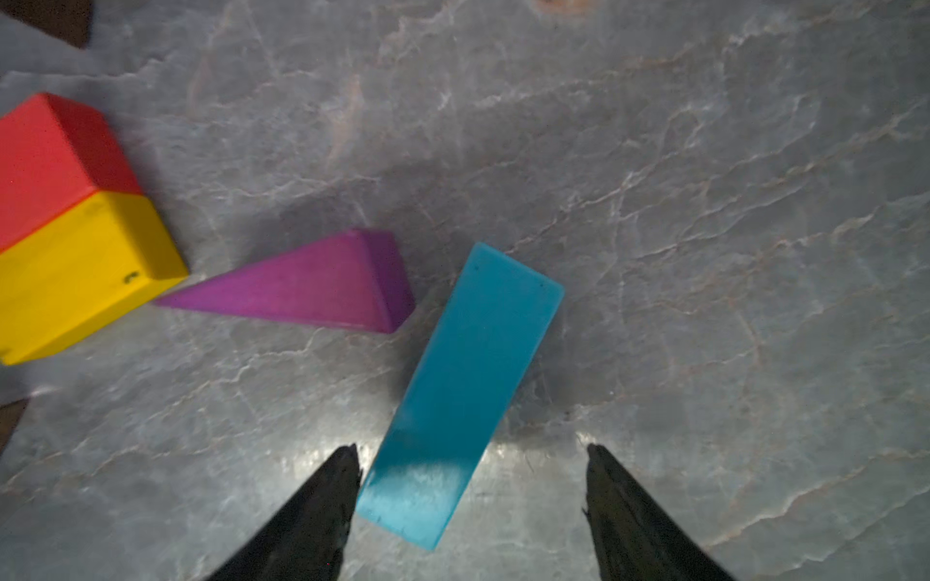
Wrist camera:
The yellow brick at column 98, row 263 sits 12.4 cm from the gripper's fingertips.
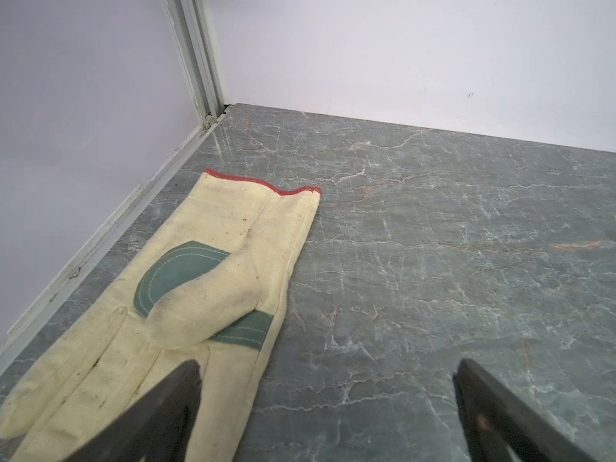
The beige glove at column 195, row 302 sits 11.6 cm from the gripper's fingertips.
